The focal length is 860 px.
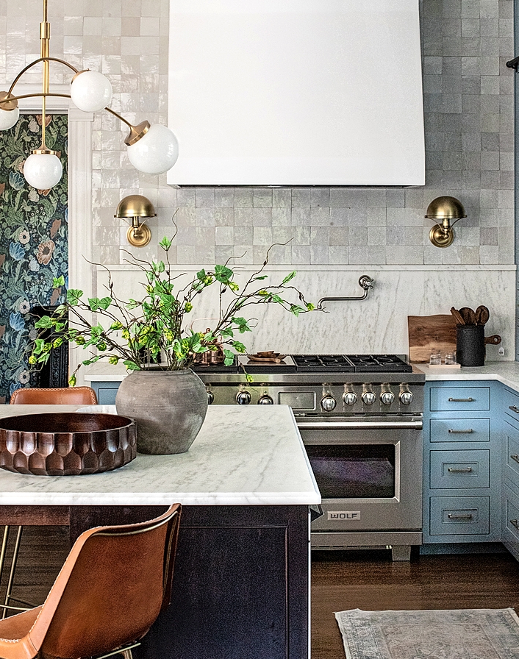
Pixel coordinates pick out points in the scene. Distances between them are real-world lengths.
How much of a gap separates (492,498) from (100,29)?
11.1ft

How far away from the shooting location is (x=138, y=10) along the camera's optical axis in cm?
487

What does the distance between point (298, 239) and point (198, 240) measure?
578 mm

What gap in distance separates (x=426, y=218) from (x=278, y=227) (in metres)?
0.86

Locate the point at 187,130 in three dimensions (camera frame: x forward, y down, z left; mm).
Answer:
(4475, -1042, 379)

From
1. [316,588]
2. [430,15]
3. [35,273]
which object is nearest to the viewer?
[316,588]

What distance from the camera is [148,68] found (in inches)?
193

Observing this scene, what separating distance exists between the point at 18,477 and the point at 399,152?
2912 millimetres

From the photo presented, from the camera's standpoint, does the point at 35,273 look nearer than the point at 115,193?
No

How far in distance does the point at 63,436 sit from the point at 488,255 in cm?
331

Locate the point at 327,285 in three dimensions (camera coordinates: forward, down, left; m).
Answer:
(4.95, -0.26, -0.39)

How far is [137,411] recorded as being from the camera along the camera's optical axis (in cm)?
252

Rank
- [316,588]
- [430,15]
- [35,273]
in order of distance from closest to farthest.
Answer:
[316,588] → [430,15] → [35,273]

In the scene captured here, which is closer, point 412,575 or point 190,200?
point 412,575

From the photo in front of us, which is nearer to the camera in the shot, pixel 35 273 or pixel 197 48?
pixel 197 48

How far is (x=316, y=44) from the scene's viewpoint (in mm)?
4468

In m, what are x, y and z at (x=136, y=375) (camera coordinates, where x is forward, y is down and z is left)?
(2.58, 0.14, 0.37)

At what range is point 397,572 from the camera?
415cm

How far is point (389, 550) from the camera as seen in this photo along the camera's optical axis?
445 cm

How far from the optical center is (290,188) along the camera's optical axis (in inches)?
192

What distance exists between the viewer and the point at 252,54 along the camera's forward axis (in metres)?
4.47

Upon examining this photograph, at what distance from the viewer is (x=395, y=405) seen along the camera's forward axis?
170 inches

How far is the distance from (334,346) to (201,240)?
3.22 feet
